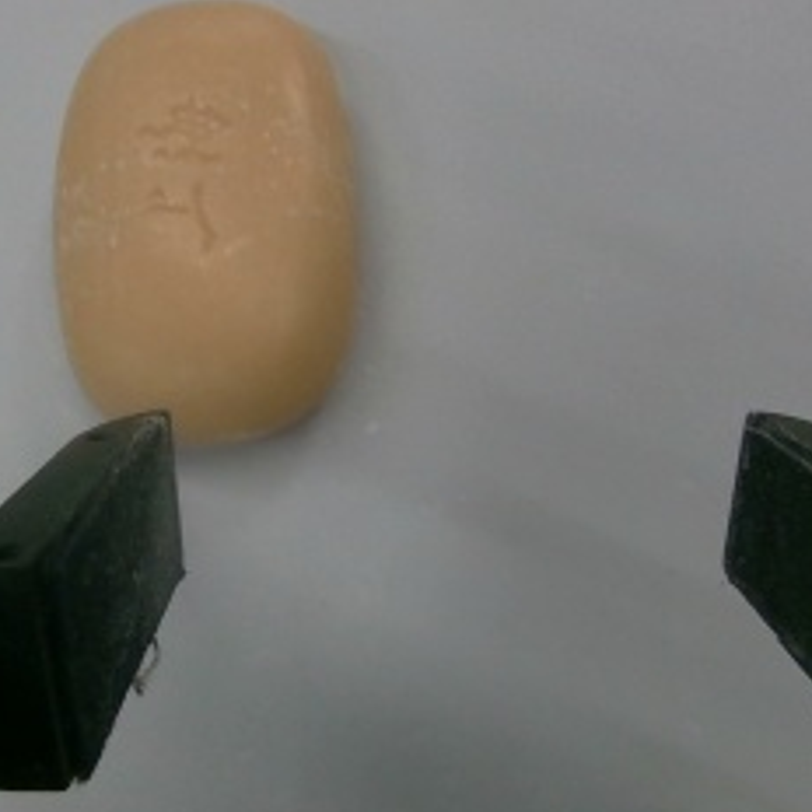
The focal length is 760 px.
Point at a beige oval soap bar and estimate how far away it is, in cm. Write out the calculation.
Location: (201, 169)
Edges: (57, 224), (351, 224)
Size in pixels = 351 - 57 = 294 px
True size ≈ 5.4 cm
Depth = focal length * true size / size in pixels = 760 * 5.4 / 294 = 14.0 cm
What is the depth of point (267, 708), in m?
0.140
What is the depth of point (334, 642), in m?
0.142
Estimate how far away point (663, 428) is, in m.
0.146
